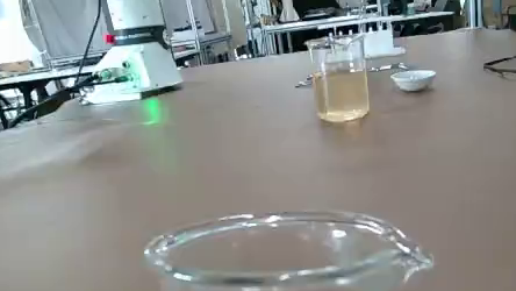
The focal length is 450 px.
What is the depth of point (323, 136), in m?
0.517
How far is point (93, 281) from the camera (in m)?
0.269
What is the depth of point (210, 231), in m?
0.142
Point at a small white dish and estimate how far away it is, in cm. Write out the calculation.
Position in the image: (411, 80)
Edge pixels: (393, 80), (432, 80)
Apparent size = 432 − 393 = 39 px
Actual size ≈ 5.9 cm
Distance from the camera = focal length × actual size ÷ apparent size = 450 × 5.9 ÷ 39 = 68.1 cm
